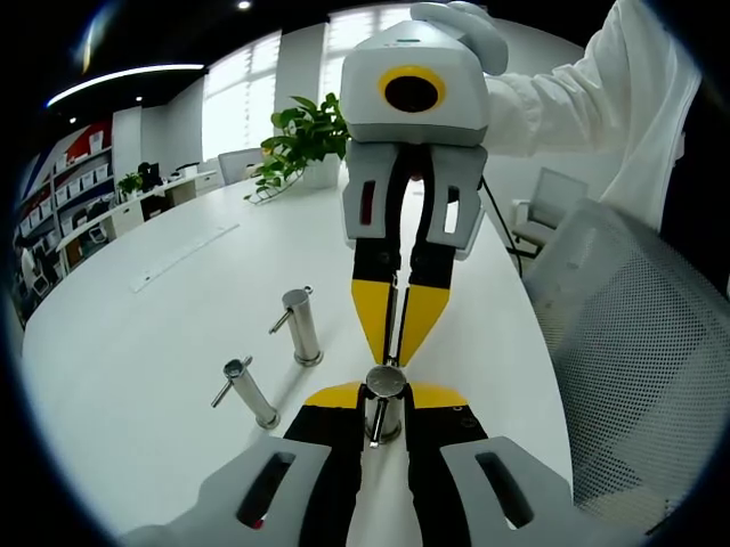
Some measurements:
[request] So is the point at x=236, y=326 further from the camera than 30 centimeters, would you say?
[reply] No
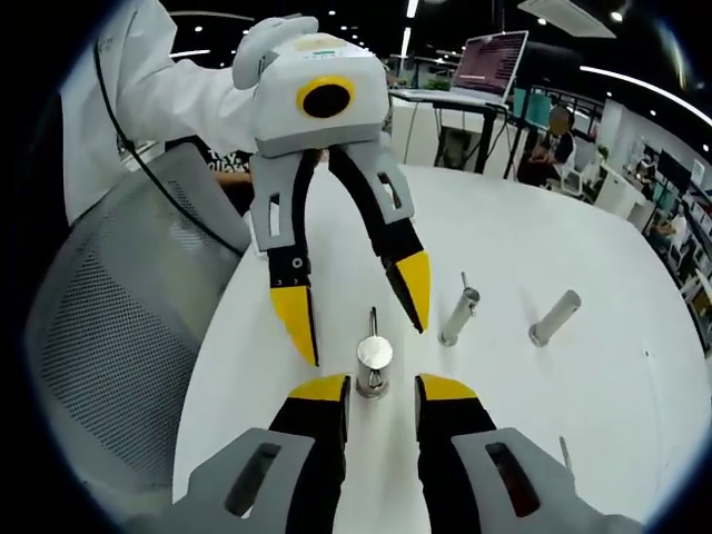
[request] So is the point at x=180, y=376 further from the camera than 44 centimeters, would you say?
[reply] No
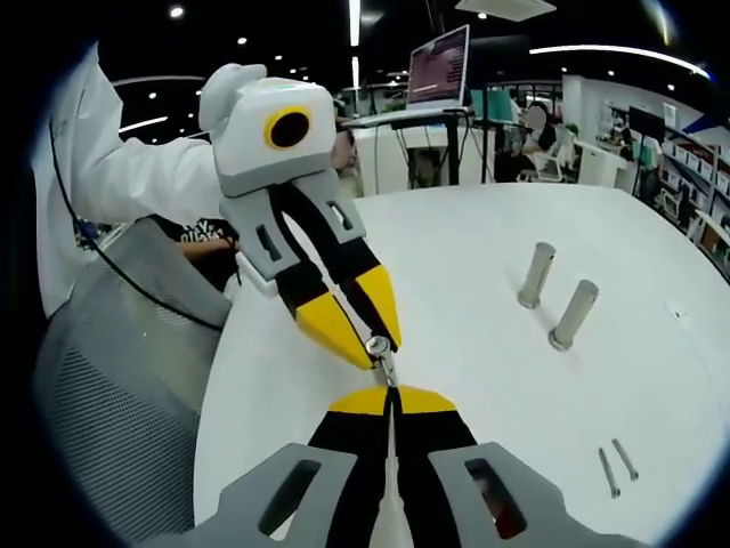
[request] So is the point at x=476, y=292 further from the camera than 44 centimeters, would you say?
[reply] No
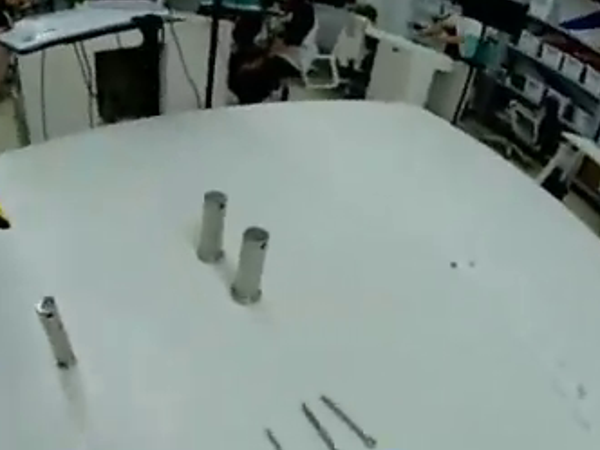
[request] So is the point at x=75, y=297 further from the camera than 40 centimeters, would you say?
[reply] No
